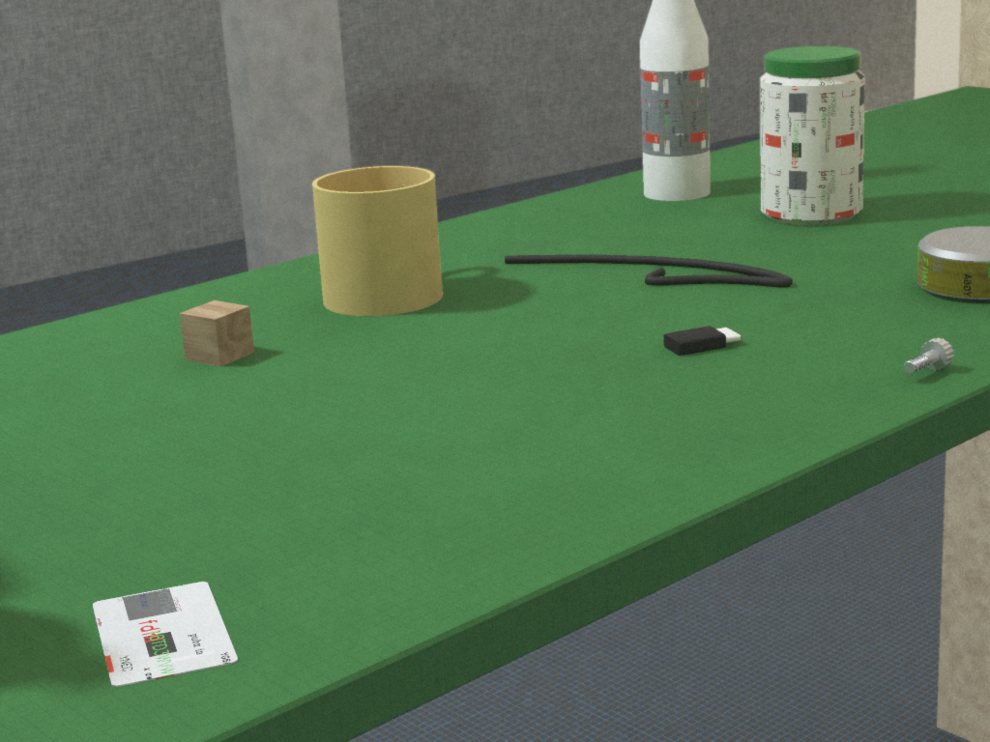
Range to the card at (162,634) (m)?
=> 0.75 m
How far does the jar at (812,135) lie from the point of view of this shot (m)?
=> 1.35 m
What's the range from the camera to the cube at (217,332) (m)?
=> 1.11 m
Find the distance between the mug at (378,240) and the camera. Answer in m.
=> 1.19 m
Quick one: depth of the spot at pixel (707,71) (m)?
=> 1.47 m
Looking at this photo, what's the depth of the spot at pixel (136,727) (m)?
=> 0.68 m
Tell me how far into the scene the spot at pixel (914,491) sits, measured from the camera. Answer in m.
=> 2.99 m
